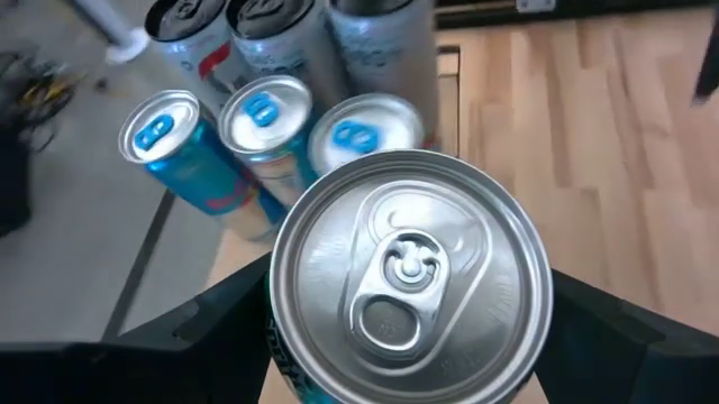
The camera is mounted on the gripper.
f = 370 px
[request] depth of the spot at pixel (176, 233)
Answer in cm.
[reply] 156.3 centimeters or so.
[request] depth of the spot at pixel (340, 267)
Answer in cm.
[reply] 7.6 centimeters or so.
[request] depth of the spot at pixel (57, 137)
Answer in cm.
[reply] 205.1 centimeters or so.
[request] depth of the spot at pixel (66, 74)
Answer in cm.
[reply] 230.3 centimeters or so.
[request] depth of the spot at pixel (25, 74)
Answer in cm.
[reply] 234.5 centimeters or so.
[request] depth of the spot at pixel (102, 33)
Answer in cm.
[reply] 211.6 centimeters or so.
